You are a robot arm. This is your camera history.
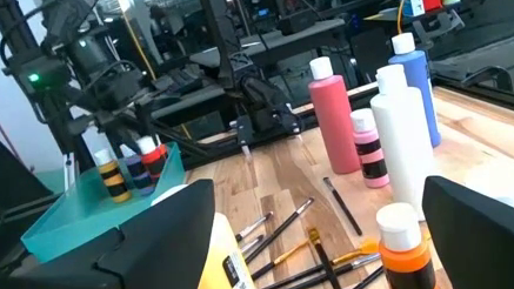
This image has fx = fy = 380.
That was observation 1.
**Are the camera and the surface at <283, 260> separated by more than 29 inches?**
No.

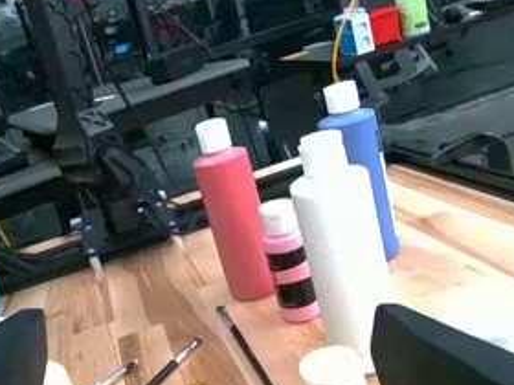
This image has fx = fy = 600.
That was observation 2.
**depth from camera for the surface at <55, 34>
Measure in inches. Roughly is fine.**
~27 inches.

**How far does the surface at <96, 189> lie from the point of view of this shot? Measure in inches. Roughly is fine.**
~29 inches.

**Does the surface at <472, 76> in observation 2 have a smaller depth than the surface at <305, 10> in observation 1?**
No.

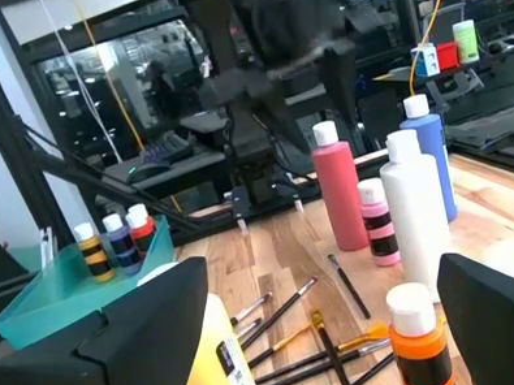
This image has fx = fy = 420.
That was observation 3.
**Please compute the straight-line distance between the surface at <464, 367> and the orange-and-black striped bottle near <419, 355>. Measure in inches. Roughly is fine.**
~4 inches.

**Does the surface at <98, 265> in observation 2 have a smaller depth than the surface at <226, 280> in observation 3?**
No.

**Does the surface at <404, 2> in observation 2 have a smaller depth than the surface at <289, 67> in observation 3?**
No.

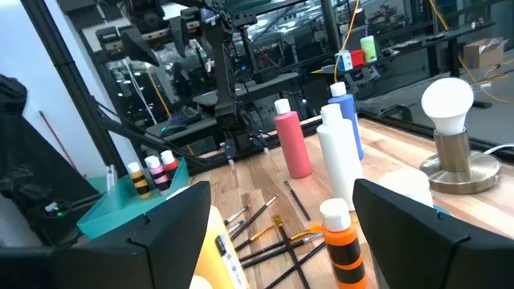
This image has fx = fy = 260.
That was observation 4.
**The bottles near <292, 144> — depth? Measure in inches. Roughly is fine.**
~21 inches.

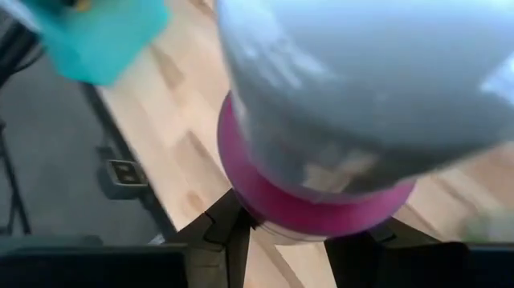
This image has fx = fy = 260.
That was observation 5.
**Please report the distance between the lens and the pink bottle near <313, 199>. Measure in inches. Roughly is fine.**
~2 inches.

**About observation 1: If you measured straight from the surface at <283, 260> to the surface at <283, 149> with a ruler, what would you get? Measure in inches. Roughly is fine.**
~13 inches.

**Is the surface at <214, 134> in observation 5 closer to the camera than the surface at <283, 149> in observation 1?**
Yes.

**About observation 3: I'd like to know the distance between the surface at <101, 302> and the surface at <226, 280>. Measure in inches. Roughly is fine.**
~6 inches.

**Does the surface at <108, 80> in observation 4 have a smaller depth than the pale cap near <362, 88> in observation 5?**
No.

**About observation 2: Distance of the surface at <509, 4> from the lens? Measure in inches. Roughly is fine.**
~100 inches.

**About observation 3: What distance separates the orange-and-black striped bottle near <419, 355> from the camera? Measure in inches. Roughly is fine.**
~9 inches.

